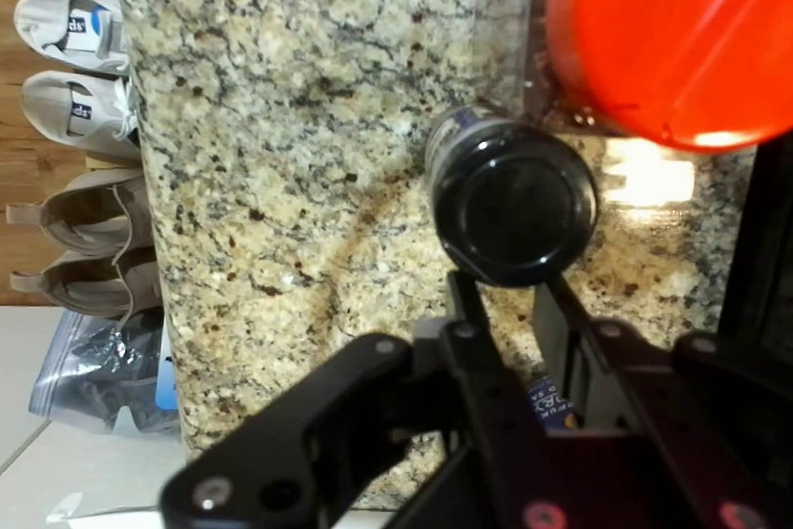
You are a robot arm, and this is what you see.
Query: Give your best guess for how wide the black cap at (516,205) is.
Result: The black cap at (516,205): about 4.3 cm.
